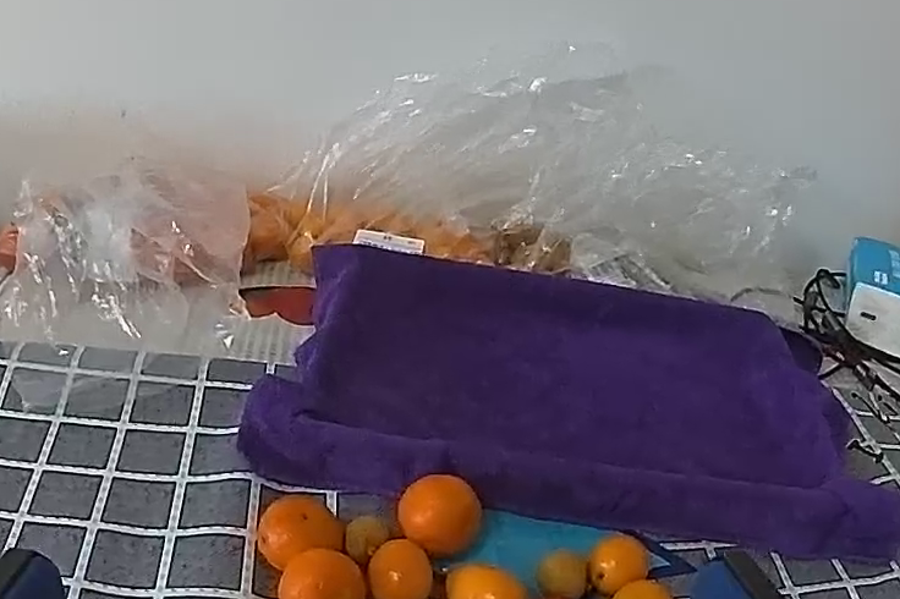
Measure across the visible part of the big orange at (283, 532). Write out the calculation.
True span ~ 4.0 cm
Opposite edges: (256, 543), (333, 513)
Span in pixels = sqrt((333 - 256)**2 + (543 - 513)**2) = 83 px
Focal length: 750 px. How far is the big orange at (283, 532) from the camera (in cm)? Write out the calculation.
Depth = focal length * true span / span in pixels = 750 * 4.0 / 83 = 36.1 cm
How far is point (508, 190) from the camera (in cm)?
62.8
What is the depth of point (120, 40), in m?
0.597
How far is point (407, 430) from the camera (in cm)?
44.8
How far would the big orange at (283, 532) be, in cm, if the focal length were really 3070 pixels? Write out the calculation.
Depth = focal length * true span / span in pixels = 3070 * 4.0 / 83 = 148.0 cm
